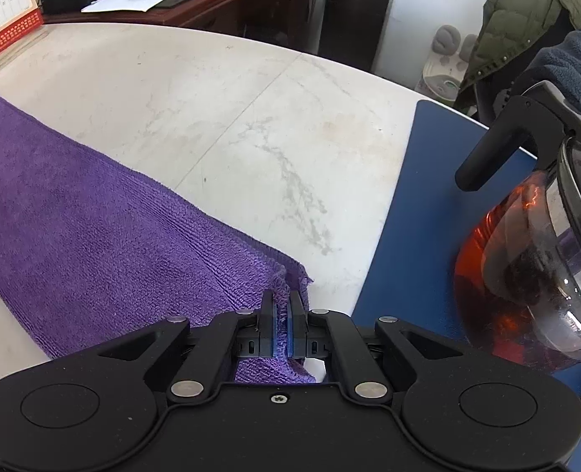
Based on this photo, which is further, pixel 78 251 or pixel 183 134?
pixel 183 134

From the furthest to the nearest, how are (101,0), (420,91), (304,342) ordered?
(420,91), (101,0), (304,342)

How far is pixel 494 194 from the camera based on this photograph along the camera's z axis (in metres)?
0.254

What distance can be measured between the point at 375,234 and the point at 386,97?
0.600 feet

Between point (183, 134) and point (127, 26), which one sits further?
point (127, 26)

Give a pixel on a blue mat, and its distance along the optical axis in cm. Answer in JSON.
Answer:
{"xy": [420, 210], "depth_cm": 23.6}

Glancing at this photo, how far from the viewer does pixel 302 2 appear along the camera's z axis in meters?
1.232

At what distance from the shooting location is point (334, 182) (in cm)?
24.3

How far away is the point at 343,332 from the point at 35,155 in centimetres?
33.4

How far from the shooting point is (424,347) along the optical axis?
78 millimetres

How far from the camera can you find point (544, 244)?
0.120 metres

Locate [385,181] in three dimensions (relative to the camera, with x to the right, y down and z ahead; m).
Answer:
(0.079, -0.045, 0.248)

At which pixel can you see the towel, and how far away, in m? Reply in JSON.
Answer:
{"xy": [86, 226], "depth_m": 0.202}

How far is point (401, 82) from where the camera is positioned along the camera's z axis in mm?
1611

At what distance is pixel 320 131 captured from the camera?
27.0cm

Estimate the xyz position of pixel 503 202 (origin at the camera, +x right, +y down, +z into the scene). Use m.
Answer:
(0.134, -0.019, 0.162)

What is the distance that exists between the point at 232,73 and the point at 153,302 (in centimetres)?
26.0

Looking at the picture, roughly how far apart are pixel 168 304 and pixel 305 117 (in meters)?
0.204

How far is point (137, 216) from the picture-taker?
21.0 cm
